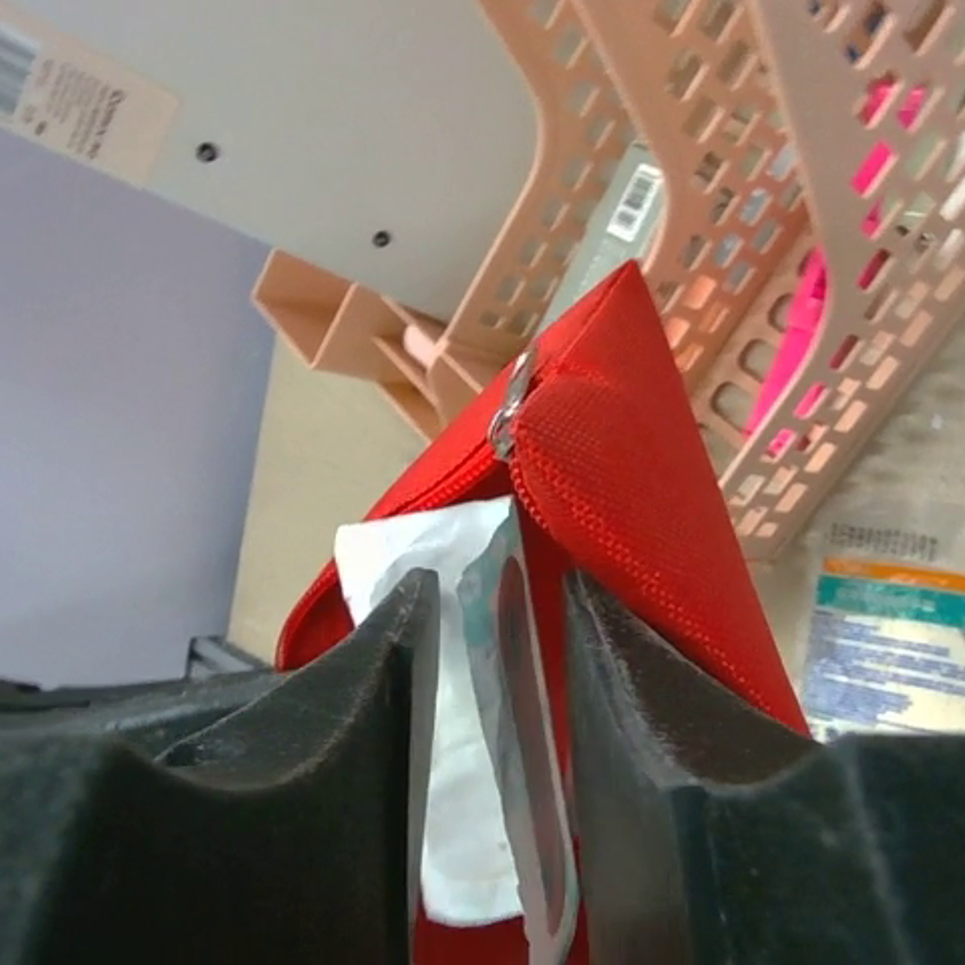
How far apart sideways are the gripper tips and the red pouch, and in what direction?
Right by 1.7 centimeters
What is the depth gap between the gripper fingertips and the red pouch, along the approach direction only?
1.3 centimeters
